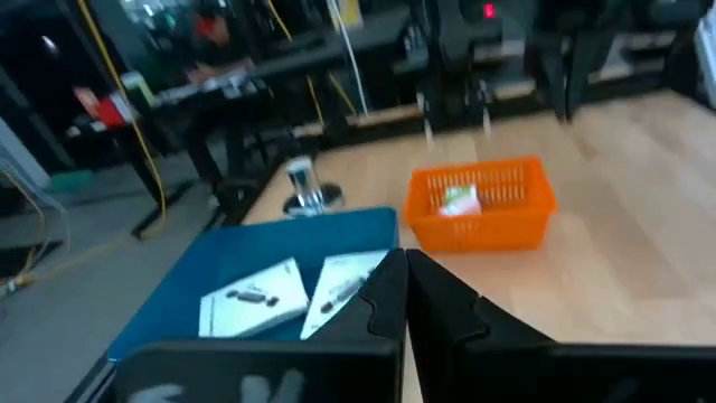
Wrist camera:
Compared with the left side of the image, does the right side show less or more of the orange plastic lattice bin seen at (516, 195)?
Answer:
more
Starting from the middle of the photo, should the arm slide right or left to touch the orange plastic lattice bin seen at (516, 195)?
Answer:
right
